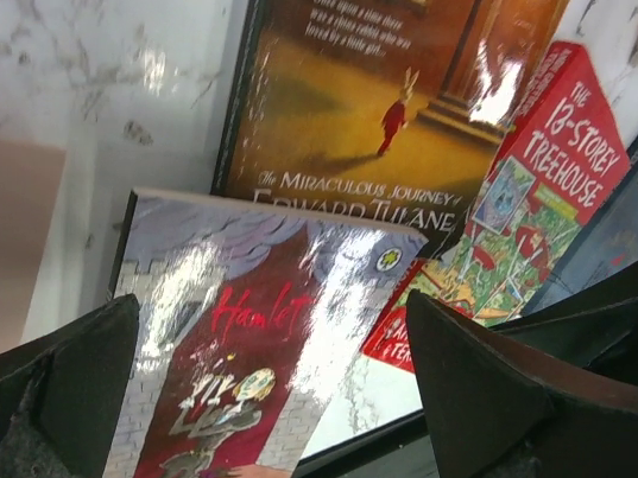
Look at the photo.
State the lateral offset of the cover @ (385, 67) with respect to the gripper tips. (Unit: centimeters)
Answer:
4.2 to the right
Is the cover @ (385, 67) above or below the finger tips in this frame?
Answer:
above
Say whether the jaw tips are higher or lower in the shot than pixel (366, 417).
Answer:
higher
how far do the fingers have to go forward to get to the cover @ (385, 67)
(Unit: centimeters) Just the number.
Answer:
7.8
